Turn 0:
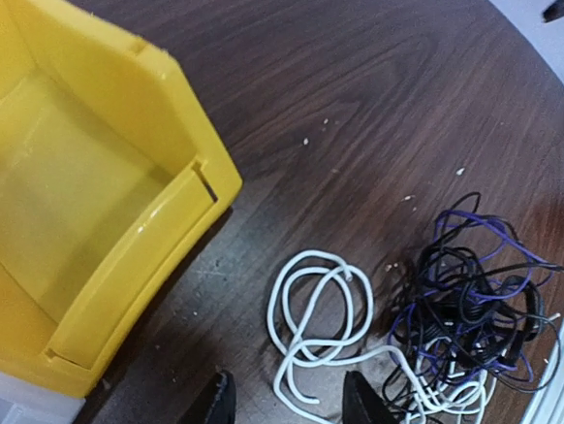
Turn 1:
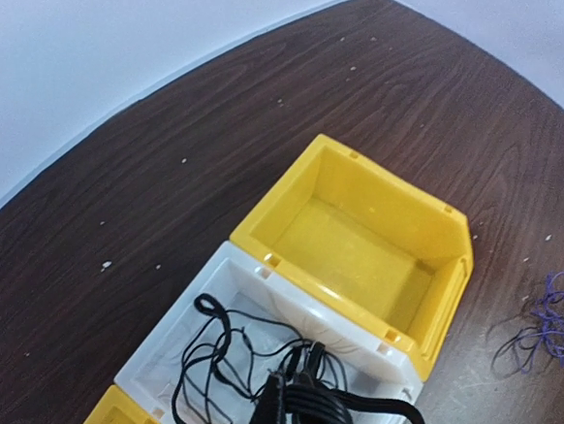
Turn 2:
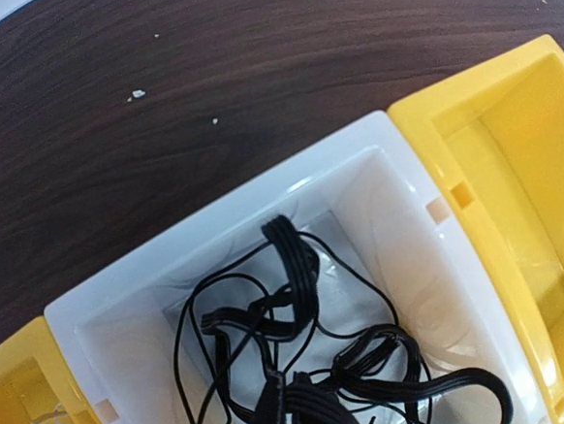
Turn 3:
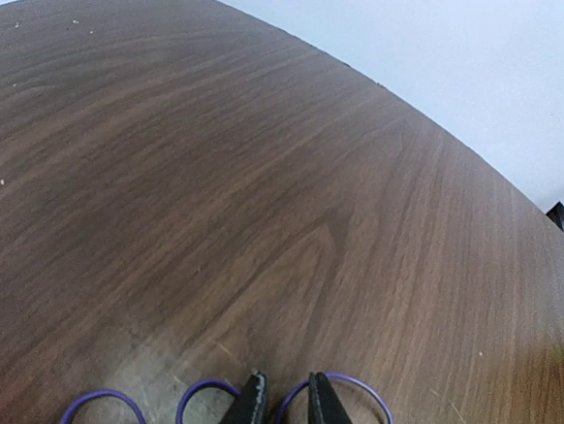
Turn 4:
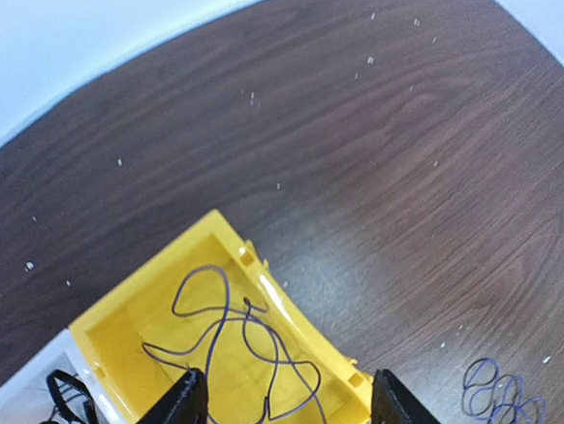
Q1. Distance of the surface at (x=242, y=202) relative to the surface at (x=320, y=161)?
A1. 3.0 in

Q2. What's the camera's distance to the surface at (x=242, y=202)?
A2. 10.6 in

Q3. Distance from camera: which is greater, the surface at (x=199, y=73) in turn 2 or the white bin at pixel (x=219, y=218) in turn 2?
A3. The surface at (x=199, y=73) in turn 2

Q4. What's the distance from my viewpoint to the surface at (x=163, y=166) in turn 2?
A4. 6.6 in

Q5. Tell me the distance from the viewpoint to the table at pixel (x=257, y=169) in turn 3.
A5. 6.8 in

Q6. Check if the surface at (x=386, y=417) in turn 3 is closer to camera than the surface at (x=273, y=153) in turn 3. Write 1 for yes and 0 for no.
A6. 1

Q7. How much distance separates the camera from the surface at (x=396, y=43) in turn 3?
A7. 14.0 in

